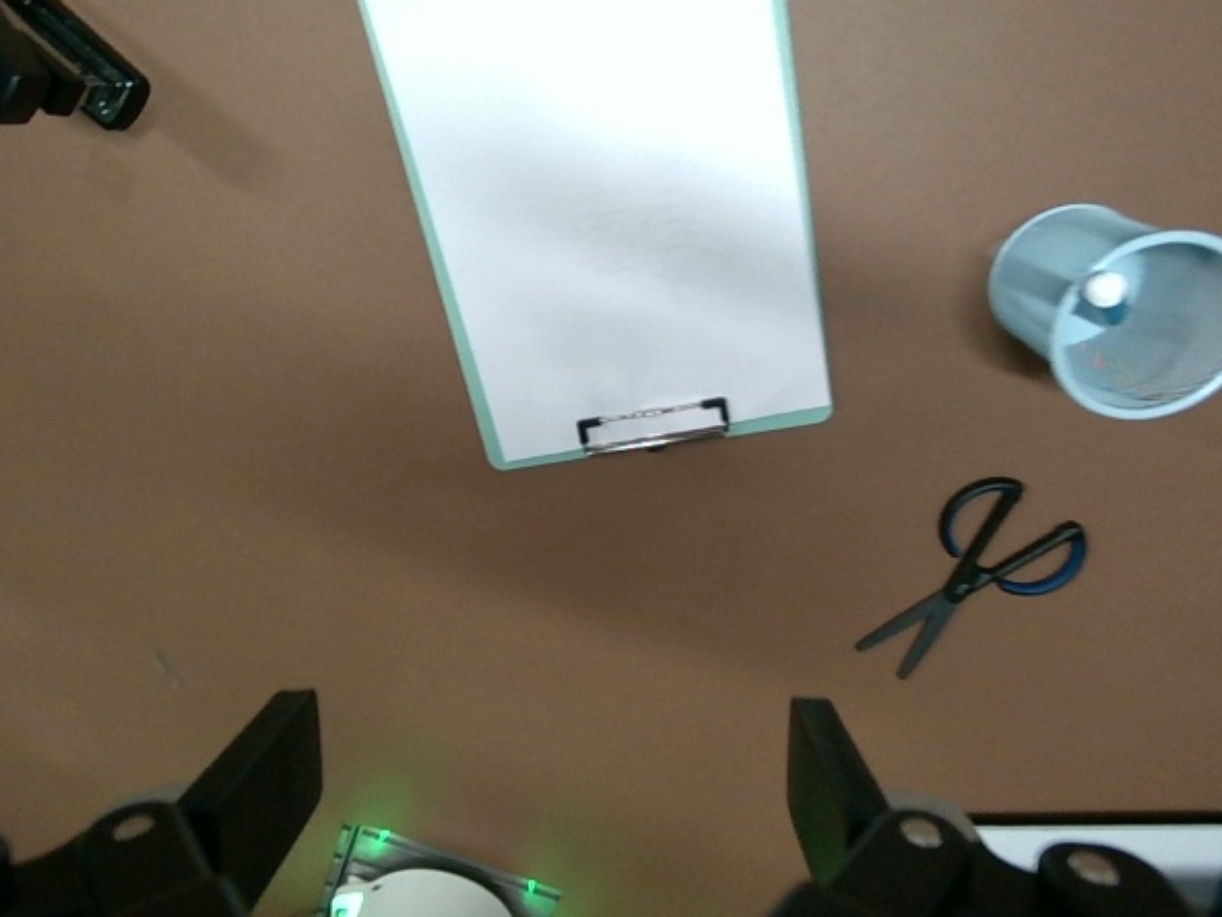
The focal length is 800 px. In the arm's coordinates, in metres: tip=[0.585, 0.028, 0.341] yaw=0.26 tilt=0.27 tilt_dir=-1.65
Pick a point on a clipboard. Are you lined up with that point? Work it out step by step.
Clipboard: at (589, 81)
Going straight down, the gripper lands at: (640, 319)
Offset right in the image ≈ -0.028 m
Offset up in the image ≈ 0.133 m
Image right, in the arm's axes = (cos(yaw), sin(yaw)) = (cos(0.26), sin(0.26)) = (0.966, 0.257)
Image up, in the arm's axes = (-sin(yaw), cos(yaw)) = (-0.257, 0.966)
Move = offset right × image right + offset up × image up = -0.028 × (0.966, 0.257) + 0.133 × (-0.257, 0.966) = (-0.061, 0.121) m
Goal = tip + move = (0.585, 0.028) + (-0.061, 0.121) = (0.524, 0.149) m
Length of the move = √((-0.061)² + 0.121²) = 0.136 m
Lined up (within 0.02 m)? 0.136 ≥ 0.02, so no
